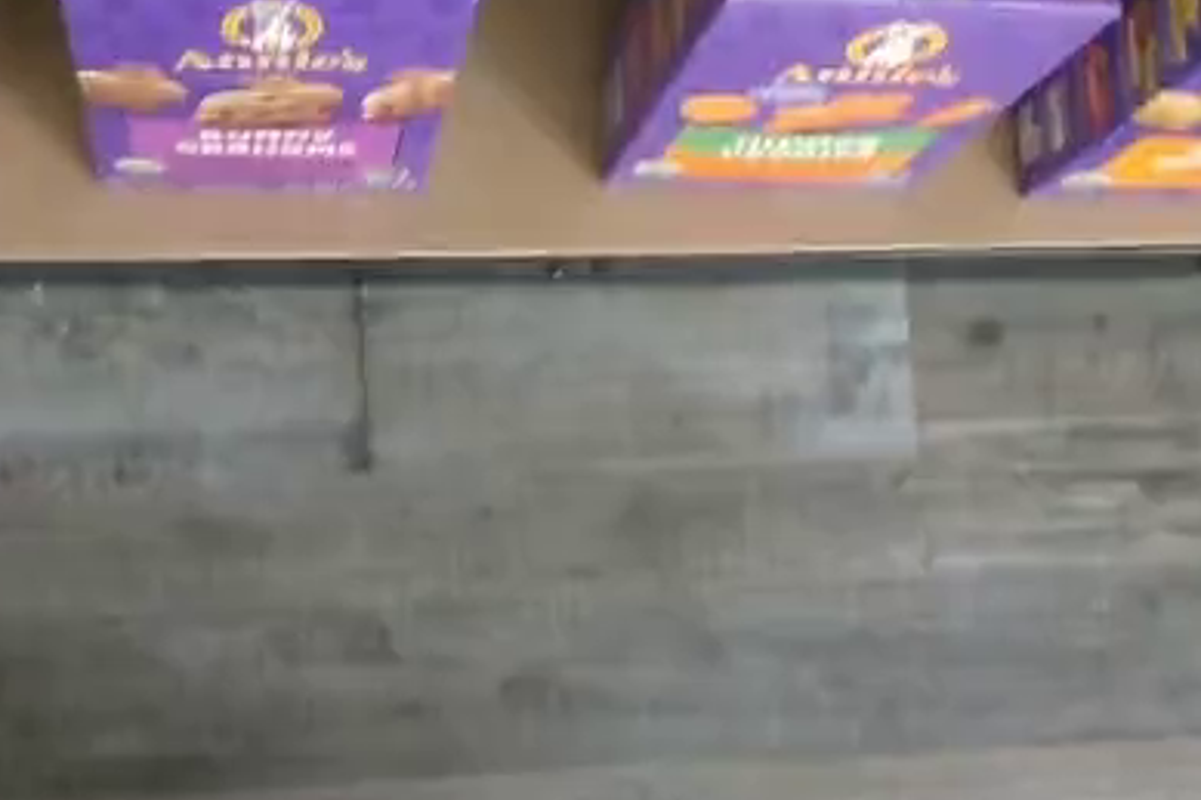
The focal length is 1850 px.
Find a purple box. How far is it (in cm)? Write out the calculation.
Position in the image: (270, 10)
Edges: (64, 18), (472, 27)
Size in pixels = √((472 − 64)² + (27 − 18)²) = 408 px
Real size ≈ 13.8 cm
Depth = focal length × real size / size in pixels = 1850 × 13.8 / 408 = 62.6 cm
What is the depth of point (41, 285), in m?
0.860
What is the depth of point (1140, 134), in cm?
76.0
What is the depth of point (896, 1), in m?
0.630
